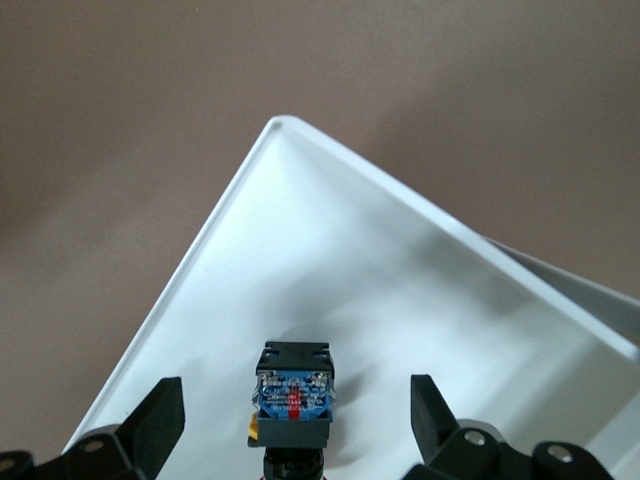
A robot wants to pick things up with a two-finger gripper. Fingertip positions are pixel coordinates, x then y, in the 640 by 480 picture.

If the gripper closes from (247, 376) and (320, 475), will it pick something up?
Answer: No

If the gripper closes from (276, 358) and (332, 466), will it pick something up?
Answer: No

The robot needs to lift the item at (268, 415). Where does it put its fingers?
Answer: [[234, 379], [353, 382]]

